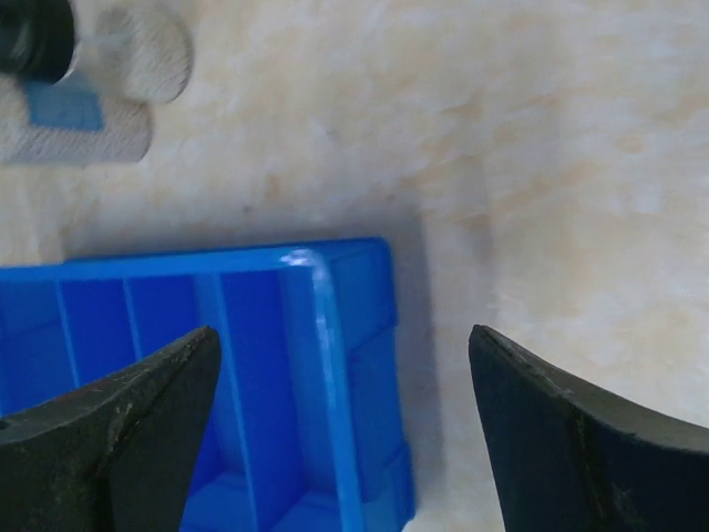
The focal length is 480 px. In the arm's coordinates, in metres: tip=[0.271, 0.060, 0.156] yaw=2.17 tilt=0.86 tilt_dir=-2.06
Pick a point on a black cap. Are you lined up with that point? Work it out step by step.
Black cap: pixel (26, 28)
Going straight down, the gripper lands at: (467, 276)
Gap right in the image ≈ -0.211 m
Gap up in the image ≈ 0.133 m
Image right, in the arm's axes = (cos(yaw), sin(yaw)) = (cos(2.17), sin(2.17)) = (-0.564, 0.826)
Image up, in the arm's axes = (-sin(yaw), cos(yaw)) = (-0.826, -0.564)
Move = gap right × image right + gap up × image up = -0.211 × (-0.564, 0.826) + 0.133 × (-0.826, -0.564) = (0.009, -0.249) m
Goal = tip + move = (0.271, 0.060) + (0.009, -0.249) = (0.280, -0.189) m
Length of the move = √(0.009² + (-0.249)²) = 0.249 m
Lined up (within 0.02 m)? 0.249 ≥ 0.02, so no
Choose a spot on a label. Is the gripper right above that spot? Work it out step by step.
Label: pixel (64, 108)
Going straight down, the gripper lands at: (467, 276)
Gap right in the image ≈ -0.246 m
Gap up in the image ≈ 0.101 m
Image right, in the arm's axes = (cos(yaw), sin(yaw)) = (cos(2.17), sin(2.17)) = (-0.564, 0.826)
Image up, in the arm's axes = (-sin(yaw), cos(yaw)) = (-0.826, -0.564)
Move = gap right × image right + gap up × image up = -0.246 × (-0.564, 0.826) + 0.101 × (-0.826, -0.564) = (0.055, -0.260) m
Goal = tip + move = (0.271, 0.060) + (0.055, -0.260) = (0.326, -0.200) m
Length of the move = √(0.055² + (-0.260)²) = 0.266 m
Lined up (within 0.02 m)? 0.266 ≥ 0.02, so no
